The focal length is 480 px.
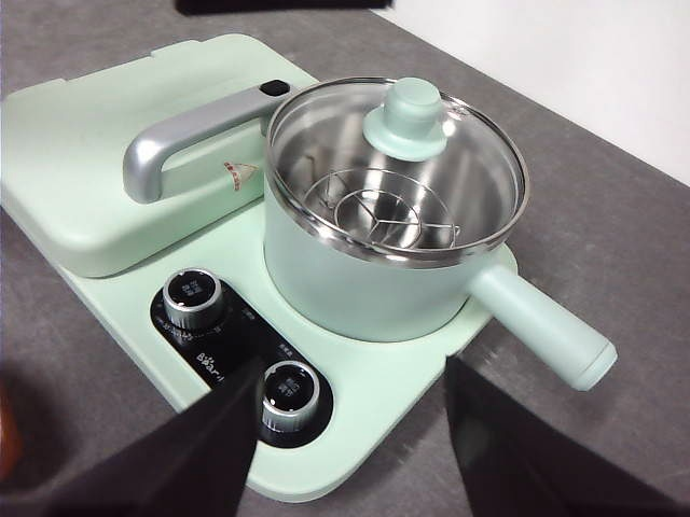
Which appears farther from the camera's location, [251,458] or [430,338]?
[430,338]

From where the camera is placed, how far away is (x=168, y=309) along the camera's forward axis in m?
0.28

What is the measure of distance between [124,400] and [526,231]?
1.244 feet

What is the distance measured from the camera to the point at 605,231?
50.2 centimetres

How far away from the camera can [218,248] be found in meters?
0.34

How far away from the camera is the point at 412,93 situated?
26.0 cm

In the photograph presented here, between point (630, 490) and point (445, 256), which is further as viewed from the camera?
point (445, 256)

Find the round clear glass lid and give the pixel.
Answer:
(399, 162)

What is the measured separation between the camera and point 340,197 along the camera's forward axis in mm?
346

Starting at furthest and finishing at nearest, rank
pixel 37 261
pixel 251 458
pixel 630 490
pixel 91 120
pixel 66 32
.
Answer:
pixel 66 32, pixel 37 261, pixel 91 120, pixel 251 458, pixel 630 490

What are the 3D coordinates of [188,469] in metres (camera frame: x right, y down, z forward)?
(-0.026, 0.034, 0.078)

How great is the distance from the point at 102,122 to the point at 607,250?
1.506 ft

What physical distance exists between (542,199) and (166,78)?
382mm

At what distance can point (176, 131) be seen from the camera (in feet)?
0.97

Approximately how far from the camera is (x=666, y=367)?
40.3cm

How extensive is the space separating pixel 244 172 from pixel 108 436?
19.2cm

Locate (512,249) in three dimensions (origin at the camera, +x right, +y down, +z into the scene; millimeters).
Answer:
(151, -7, 464)

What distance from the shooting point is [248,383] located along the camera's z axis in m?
0.10
